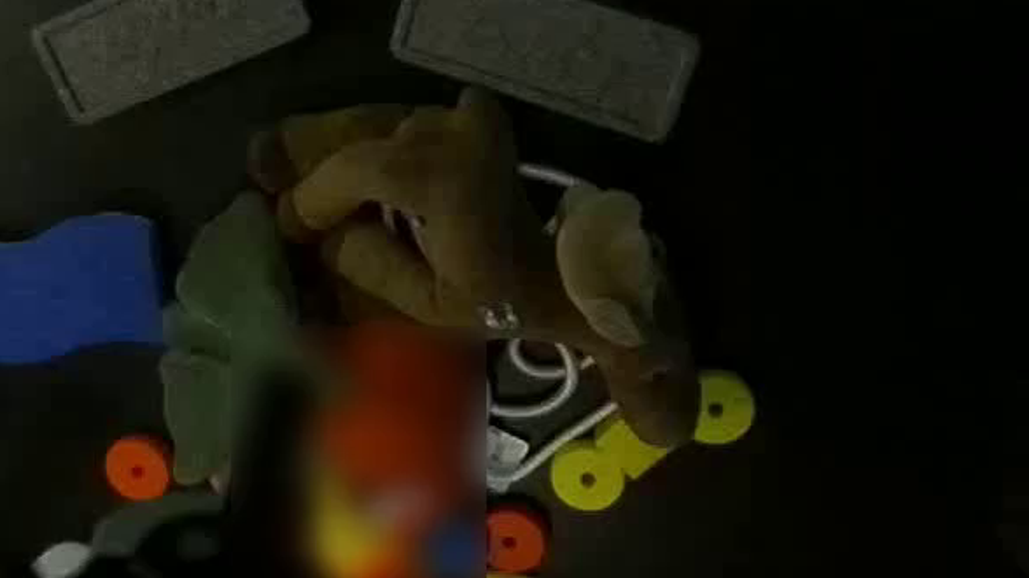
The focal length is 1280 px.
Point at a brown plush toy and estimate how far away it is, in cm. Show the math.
Pixel: (489, 279)
Edges: (278, 127), (682, 324)
Size in pixels = sqrt((682 - 278)^2 + (324 - 127)^2) = 449 px
Actual size ≈ 20.1 cm
Distance from the camera = focal length * actual size / size in pixels = 1280 * 20.1 / 449 = 57.3 cm
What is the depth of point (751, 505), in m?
0.62
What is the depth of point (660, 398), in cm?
56.4
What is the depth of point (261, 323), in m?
0.58
